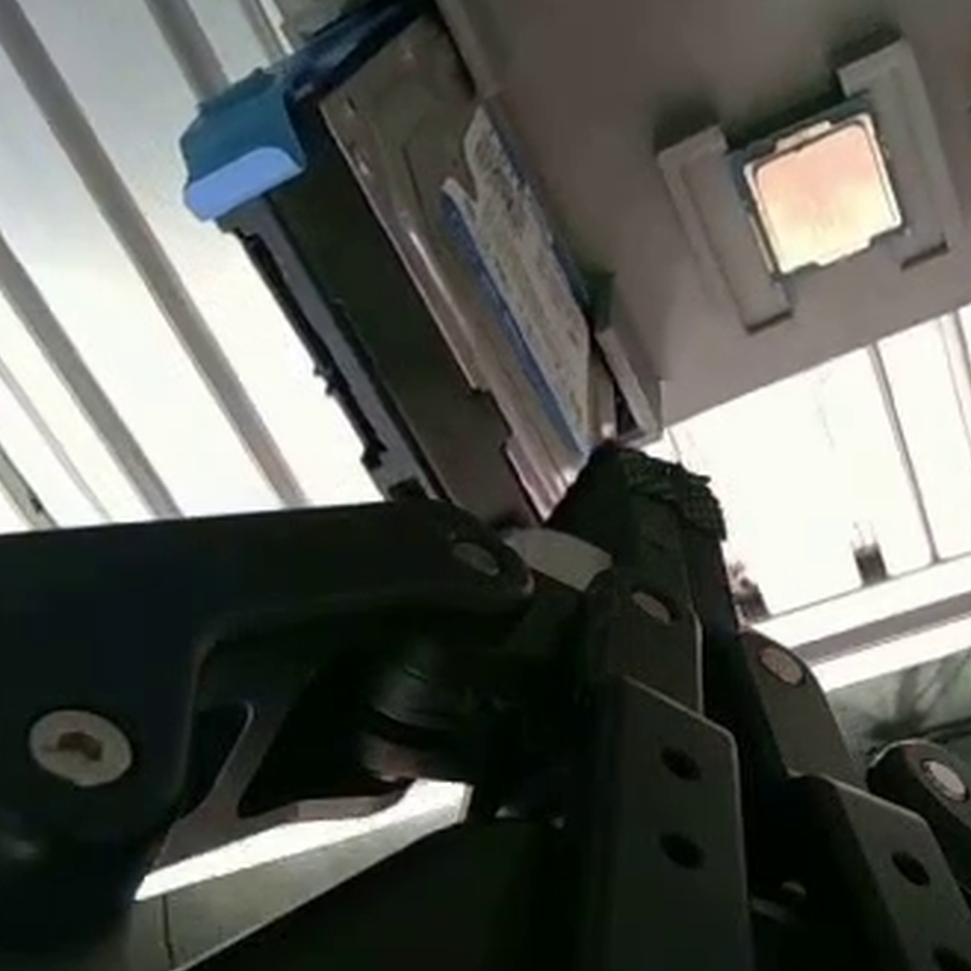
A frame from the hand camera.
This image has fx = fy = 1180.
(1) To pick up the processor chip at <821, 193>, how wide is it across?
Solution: Approx. 34 millimeters.
